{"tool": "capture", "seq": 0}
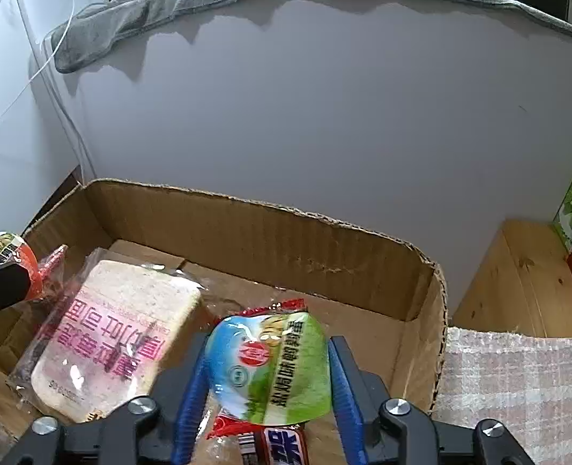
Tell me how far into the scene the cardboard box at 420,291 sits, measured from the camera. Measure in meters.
0.166 meters
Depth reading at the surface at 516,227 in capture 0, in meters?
0.586 meters
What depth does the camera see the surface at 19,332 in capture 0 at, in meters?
0.176 meters
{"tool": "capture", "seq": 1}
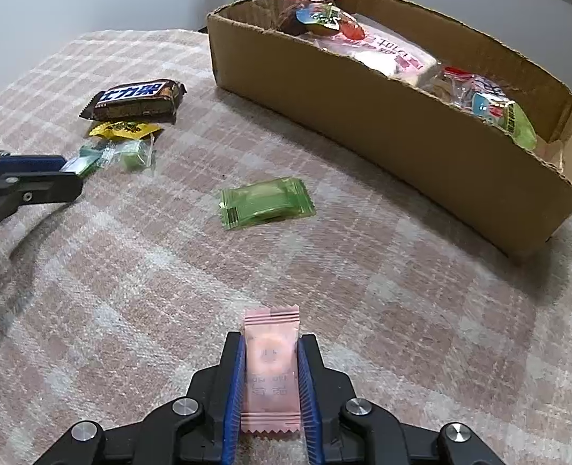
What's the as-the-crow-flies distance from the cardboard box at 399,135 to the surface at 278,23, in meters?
0.172 meters
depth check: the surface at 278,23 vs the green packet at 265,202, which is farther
The surface at 278,23
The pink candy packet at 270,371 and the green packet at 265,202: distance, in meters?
0.084 meters
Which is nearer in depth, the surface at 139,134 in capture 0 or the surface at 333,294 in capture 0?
The surface at 333,294 in capture 0
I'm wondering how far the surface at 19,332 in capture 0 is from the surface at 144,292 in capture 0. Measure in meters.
0.119 meters
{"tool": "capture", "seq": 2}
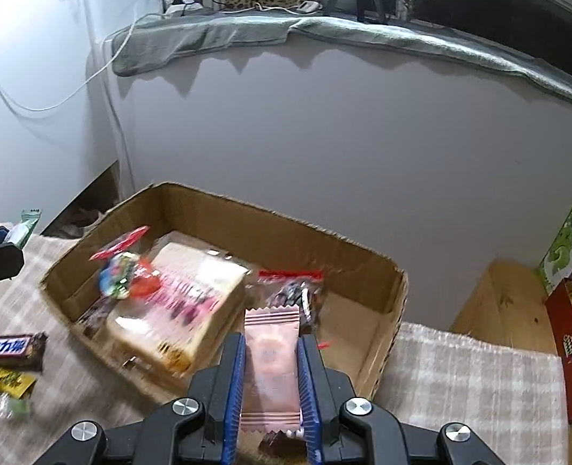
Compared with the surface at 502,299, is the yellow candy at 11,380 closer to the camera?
Yes
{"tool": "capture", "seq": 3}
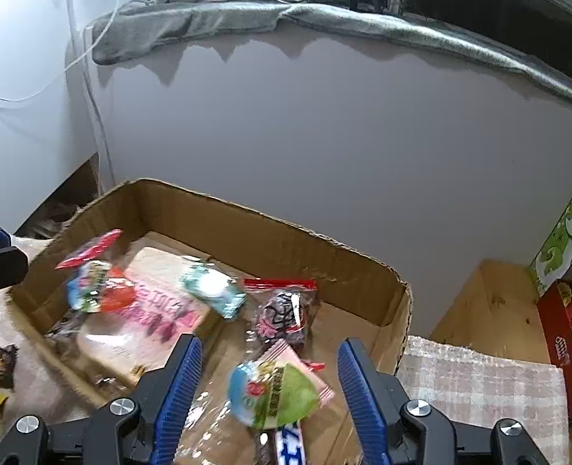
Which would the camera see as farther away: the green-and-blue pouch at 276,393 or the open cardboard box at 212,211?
The open cardboard box
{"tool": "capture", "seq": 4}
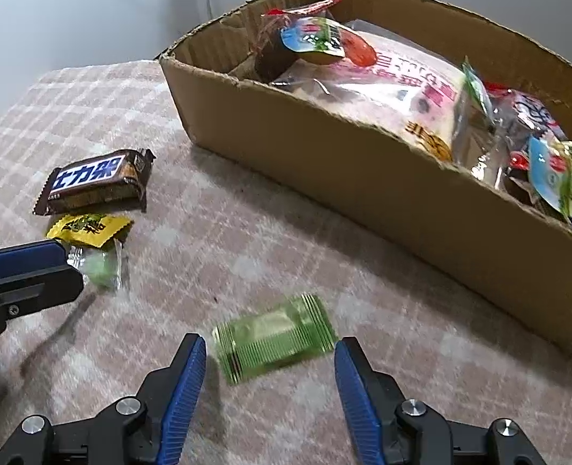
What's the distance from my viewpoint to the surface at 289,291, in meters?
0.138 meters
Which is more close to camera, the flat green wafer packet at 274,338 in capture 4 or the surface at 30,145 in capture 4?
The flat green wafer packet at 274,338 in capture 4
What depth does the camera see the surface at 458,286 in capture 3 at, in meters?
0.747 meters
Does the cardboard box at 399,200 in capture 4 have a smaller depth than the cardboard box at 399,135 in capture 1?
Yes
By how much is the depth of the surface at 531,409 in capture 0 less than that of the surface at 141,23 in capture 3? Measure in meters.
0.354 meters
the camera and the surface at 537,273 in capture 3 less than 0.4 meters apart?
No
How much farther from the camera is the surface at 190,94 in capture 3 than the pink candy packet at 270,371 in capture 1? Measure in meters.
0.473 meters
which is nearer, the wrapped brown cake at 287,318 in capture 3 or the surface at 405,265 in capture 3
The wrapped brown cake at 287,318 in capture 3
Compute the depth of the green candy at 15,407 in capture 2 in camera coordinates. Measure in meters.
0.182 meters
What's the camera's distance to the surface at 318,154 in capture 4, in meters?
0.126 meters
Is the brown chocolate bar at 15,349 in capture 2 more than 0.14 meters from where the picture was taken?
Yes
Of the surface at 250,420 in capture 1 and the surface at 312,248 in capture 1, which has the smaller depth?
The surface at 250,420 in capture 1
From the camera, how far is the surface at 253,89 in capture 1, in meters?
0.215 meters
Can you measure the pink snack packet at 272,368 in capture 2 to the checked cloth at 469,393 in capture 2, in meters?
0.204 meters
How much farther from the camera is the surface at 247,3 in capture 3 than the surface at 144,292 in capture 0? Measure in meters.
0.315 meters
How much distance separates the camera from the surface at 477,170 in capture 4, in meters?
0.162 meters
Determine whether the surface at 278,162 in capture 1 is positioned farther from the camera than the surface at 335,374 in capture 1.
Yes
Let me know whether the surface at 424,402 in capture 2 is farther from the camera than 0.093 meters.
Yes
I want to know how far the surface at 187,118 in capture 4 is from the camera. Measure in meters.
0.168 meters
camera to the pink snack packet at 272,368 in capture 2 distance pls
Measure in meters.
0.111 meters
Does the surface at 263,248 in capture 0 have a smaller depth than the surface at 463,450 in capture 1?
No
